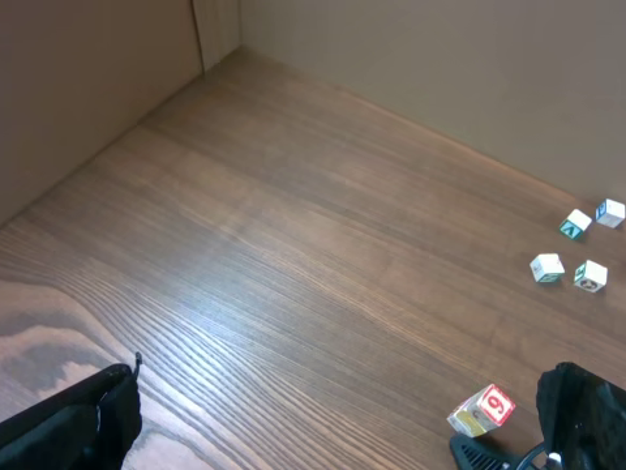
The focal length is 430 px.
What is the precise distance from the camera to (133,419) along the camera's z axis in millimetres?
99

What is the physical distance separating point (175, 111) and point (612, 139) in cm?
68.6

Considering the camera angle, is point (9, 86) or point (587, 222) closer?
point (9, 86)

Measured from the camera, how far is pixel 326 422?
0.47 metres

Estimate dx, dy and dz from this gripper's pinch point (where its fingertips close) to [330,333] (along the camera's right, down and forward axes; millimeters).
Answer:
(16, 88, 430)

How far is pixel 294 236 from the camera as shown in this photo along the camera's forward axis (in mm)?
602

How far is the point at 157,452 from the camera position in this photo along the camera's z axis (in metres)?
0.45

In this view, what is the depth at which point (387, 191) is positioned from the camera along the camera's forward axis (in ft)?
2.16

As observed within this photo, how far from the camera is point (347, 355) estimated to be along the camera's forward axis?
51.0cm

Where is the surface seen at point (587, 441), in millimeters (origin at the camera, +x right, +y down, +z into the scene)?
(53, 40, 78)

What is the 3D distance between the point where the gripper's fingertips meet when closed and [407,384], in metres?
0.44

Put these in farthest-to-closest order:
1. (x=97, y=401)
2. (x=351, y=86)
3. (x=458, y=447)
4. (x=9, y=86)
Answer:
(x=351, y=86) > (x=9, y=86) > (x=458, y=447) > (x=97, y=401)

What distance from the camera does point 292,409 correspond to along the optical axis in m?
0.47

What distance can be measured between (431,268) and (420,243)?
4.3cm

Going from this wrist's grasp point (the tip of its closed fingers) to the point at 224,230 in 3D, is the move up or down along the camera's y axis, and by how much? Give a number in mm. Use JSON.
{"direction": "up", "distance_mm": 40}

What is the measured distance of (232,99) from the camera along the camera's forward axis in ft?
2.48

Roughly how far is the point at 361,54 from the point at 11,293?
61.2 cm

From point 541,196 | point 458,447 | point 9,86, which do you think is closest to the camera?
point 458,447

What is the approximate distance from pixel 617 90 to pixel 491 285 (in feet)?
1.02

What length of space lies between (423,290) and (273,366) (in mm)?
220

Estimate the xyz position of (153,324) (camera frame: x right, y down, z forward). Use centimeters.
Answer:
(-19.0, 10.7, 52.2)

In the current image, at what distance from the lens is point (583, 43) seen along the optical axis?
0.52m

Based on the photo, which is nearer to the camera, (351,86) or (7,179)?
(7,179)

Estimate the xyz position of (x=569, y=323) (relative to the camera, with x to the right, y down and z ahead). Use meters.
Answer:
(0.349, 0.120, 0.547)

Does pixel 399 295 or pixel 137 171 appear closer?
pixel 399 295

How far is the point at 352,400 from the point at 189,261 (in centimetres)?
27.3

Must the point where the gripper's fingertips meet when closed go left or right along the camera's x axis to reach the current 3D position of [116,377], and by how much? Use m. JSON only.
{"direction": "left", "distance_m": 0.047}
